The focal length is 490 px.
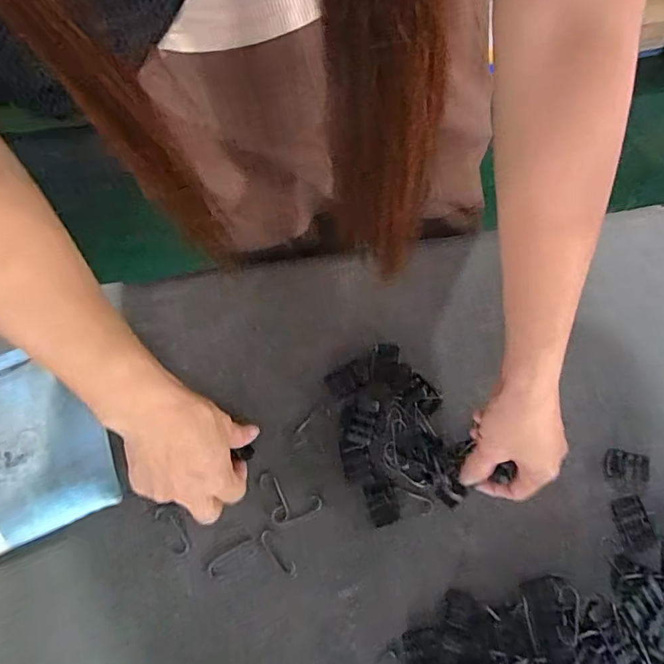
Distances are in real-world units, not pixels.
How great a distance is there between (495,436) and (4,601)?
40.7 centimetres

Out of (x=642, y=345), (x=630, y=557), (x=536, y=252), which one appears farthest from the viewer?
(x=642, y=345)

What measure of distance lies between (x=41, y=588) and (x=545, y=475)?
1.338 feet

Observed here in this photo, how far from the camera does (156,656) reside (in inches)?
16.70

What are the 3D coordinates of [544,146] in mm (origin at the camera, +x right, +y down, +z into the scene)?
(119, -104, 255)

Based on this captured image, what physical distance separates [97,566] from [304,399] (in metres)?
0.209

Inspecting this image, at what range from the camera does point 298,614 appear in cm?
41.2

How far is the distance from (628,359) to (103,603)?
0.492 meters

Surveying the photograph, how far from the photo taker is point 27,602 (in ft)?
1.471

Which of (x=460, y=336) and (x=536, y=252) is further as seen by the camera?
(x=460, y=336)

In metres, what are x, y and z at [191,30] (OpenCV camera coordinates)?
(-0.080, -0.176, 0.289)

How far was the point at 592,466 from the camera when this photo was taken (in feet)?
1.349

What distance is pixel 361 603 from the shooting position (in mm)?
405

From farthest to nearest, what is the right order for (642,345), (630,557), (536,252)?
(642,345), (630,557), (536,252)

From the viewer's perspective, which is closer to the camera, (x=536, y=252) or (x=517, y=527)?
(x=536, y=252)

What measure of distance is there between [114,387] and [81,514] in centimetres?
16.5

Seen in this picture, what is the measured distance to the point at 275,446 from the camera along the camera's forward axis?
0.454 m

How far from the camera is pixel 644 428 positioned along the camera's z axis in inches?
16.18

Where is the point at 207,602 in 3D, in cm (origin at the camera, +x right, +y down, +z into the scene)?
(-9.4, 21.3, 42.9)

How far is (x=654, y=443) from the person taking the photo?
0.405 m

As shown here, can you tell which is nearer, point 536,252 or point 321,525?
point 536,252

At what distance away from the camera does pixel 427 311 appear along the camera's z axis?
0.477 meters

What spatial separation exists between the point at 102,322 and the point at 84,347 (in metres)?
0.019
